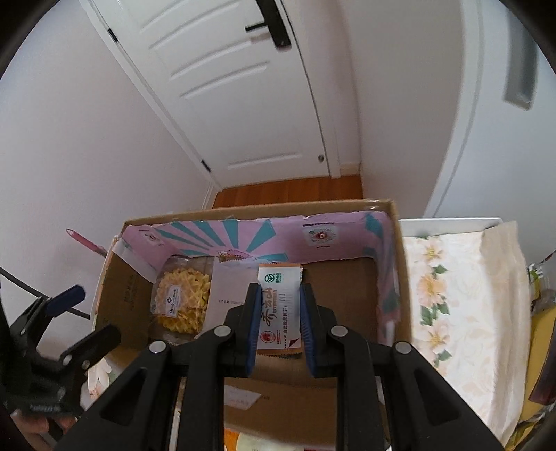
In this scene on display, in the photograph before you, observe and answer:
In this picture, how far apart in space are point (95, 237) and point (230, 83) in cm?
88.7

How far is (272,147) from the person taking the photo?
1.110m

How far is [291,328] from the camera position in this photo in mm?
114

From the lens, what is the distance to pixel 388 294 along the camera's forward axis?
0.456 ft

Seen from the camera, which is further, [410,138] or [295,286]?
[410,138]

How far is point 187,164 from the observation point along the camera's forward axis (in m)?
1.175

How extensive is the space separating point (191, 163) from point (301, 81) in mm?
826

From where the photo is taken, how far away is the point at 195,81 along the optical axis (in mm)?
744

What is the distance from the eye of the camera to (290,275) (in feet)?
0.419

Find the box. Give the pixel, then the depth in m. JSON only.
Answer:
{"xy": [400, 278], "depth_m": 0.115}

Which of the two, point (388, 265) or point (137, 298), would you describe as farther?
point (137, 298)

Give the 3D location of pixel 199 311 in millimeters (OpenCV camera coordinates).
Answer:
(-93, 88, 229)

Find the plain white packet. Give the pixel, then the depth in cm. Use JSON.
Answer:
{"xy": [229, 291], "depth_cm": 21.7}

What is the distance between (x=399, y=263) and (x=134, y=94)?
4.068ft

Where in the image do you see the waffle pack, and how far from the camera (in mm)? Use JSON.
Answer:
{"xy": [182, 300], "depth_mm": 235}

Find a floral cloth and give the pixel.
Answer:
(469, 312)

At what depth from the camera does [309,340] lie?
0.262ft

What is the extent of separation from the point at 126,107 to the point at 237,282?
42.35 inches

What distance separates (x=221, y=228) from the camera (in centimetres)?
20.0

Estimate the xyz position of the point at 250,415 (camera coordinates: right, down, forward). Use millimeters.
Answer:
(-19, 123, 108)
